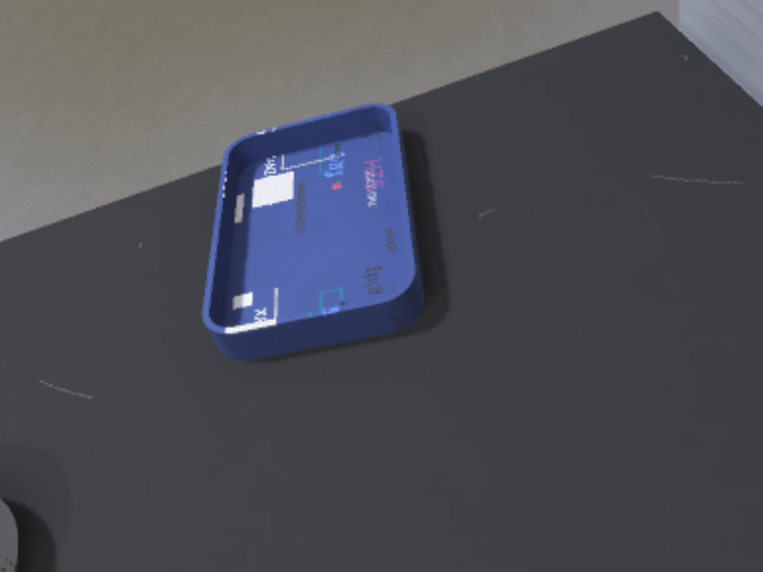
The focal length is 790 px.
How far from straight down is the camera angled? 45°.
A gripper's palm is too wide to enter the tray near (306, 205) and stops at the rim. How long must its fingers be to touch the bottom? 1.6 cm.
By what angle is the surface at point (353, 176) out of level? 0°.
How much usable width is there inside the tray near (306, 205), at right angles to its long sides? 8.6 cm.
